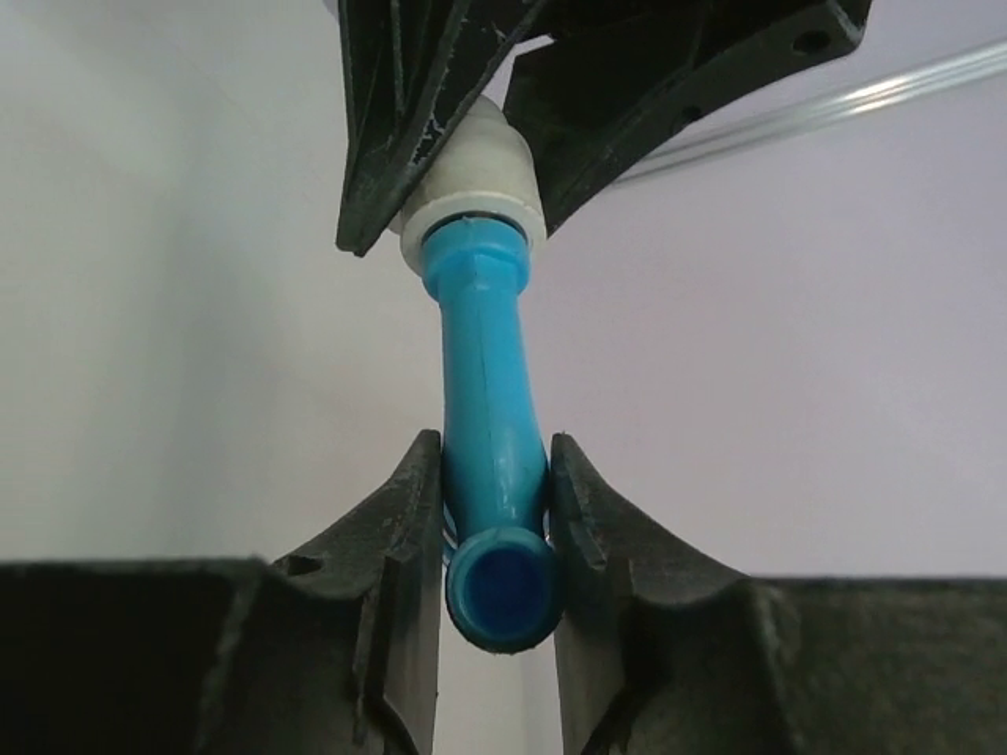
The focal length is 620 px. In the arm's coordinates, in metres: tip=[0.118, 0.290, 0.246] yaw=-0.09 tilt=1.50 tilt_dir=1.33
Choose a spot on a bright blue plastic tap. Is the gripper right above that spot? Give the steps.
Bright blue plastic tap: pixel (480, 354)
Spot straight below the gripper: left of the image
Error right in the image ≈ -0.023 m, after correcting for the viewing angle (in raw pixels, the point is right of the landing spot)
Error up in the image ≈ 0.012 m
Image right, in the arm's axes = (cos(yaw), sin(yaw)) = (cos(-0.09), sin(-0.09)) = (0.996, -0.090)
Image up, in the arm's axes = (-sin(yaw), cos(yaw)) = (0.090, 0.996)
Move = error right × image right + error up × image up = -0.023 × (0.996, -0.090) + 0.012 × (0.090, 0.996) = (-0.022, 0.014) m
Goal = tip + move = (0.118, 0.290) + (-0.022, 0.014) = (0.096, 0.304) m
Length of the move = √((-0.022)² + 0.014²) = 0.026 m
Lined up (within 0.02 m)? 0.026 ≥ 0.02, so no
